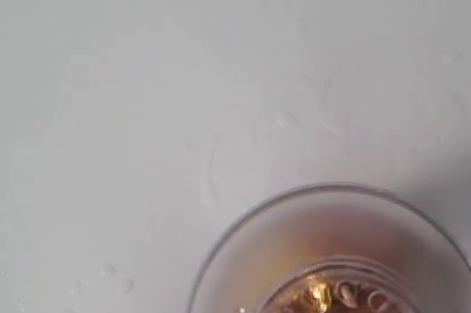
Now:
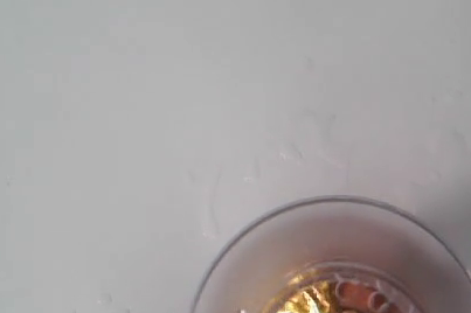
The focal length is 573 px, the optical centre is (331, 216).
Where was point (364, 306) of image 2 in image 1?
moved
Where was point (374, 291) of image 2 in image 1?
moved
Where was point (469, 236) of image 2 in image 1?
[467, 201]
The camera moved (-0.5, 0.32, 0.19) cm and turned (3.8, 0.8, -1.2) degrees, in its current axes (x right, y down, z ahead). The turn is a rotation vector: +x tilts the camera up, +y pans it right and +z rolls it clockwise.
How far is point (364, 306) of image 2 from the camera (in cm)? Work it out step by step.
Match in image 1: it moved, so can't triangulate
Depth ≈ 11.0 cm
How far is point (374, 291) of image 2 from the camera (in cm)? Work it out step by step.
Match in image 1: it moved, so can't triangulate
Depth ≈ 11.0 cm
